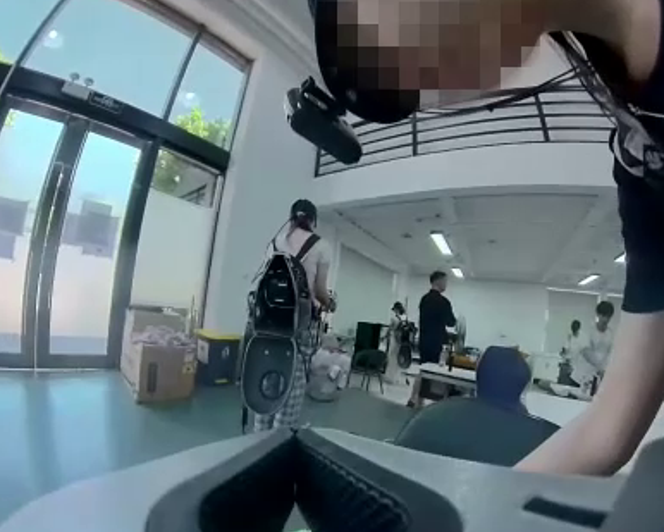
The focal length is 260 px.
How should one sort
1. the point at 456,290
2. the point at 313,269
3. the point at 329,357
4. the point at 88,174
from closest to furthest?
the point at 313,269 < the point at 88,174 < the point at 329,357 < the point at 456,290

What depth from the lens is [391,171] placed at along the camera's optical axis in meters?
3.038

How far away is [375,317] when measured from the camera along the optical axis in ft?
19.797

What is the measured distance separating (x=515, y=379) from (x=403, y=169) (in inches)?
93.07

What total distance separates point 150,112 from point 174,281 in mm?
1850

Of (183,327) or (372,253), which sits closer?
(183,327)

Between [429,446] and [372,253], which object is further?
[372,253]

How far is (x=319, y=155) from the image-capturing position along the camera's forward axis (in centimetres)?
392.1

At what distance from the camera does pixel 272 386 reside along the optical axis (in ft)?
4.092

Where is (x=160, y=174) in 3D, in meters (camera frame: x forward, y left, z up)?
(2.333, 1.748, 1.021)

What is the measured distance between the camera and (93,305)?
1753 mm

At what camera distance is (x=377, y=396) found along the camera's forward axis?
2.929 m

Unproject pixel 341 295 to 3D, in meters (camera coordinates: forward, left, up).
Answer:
(4.803, -0.181, -0.536)

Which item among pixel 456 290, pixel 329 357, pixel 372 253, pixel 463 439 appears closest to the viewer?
pixel 463 439

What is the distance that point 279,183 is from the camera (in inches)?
132.86

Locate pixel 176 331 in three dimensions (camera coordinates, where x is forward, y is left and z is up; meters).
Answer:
(1.988, 1.377, -0.562)

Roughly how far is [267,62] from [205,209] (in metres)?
2.313

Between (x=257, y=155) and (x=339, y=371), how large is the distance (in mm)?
2711

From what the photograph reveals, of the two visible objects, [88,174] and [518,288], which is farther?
[518,288]

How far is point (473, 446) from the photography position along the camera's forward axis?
1.364 feet

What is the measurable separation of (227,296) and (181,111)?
2.232 meters

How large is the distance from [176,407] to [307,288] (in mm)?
1388

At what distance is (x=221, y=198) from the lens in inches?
113.96
